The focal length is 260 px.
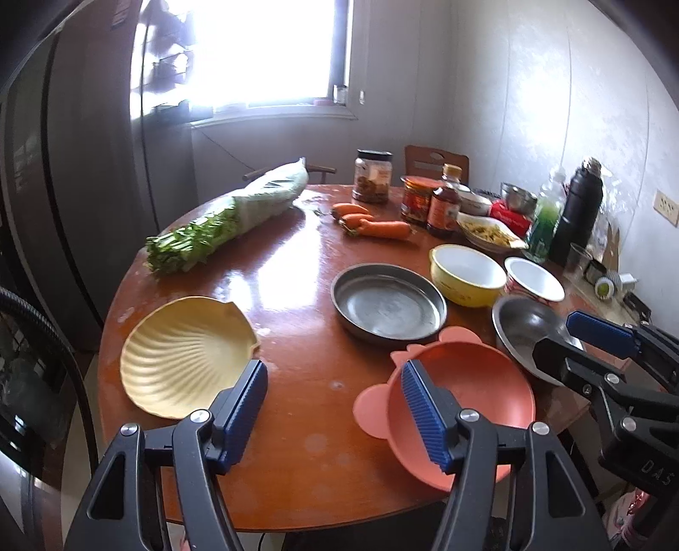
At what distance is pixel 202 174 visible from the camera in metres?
1.189

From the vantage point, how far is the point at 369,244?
1.488 feet

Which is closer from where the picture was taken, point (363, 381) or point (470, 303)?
point (363, 381)

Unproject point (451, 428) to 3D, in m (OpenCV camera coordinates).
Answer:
(0.036, 0.042, 0.069)

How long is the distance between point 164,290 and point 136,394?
19.4 centimetres

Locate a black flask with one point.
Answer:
(577,208)

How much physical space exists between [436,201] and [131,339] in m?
0.544

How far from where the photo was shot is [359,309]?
0.309 metres

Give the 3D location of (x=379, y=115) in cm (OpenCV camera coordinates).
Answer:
(24.3, -103.7, 122.6)

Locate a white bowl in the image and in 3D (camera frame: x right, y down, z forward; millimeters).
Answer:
(535, 278), at (327, -29, 337)

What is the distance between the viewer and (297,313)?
0.978 ft

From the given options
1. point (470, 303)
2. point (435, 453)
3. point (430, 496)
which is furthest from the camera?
point (470, 303)

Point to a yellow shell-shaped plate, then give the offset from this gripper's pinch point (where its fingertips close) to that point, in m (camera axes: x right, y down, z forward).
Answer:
(183,352), offset (-0.156, 0.023, 0.097)

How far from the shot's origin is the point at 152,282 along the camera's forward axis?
12.89 inches

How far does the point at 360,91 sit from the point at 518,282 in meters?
1.396

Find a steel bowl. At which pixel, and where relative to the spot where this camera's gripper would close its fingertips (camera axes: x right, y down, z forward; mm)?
(526,335), offset (252, 18, 145)

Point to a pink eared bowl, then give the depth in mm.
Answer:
(475, 390), 213 mm

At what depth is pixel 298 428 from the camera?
188 millimetres

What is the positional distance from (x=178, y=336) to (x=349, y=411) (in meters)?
0.194

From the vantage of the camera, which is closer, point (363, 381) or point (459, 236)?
point (363, 381)

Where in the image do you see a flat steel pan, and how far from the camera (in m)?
[388, 301], 0.323 m

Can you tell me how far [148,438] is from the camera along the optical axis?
0.198 feet

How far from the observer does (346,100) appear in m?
1.144
